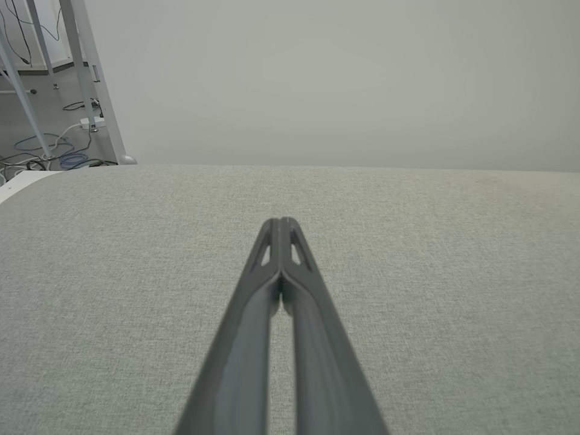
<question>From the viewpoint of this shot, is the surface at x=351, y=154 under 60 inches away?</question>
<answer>yes</answer>
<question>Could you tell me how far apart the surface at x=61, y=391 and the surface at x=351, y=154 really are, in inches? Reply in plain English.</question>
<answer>Close to 25.5 inches.</answer>
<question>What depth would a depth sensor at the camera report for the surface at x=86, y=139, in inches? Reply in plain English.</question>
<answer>The depth is 53.9 inches.</answer>
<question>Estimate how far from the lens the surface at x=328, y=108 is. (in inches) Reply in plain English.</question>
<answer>The depth is 24.7 inches.</answer>
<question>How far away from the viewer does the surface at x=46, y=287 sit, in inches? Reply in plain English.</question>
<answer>The depth is 9.7 inches.</answer>
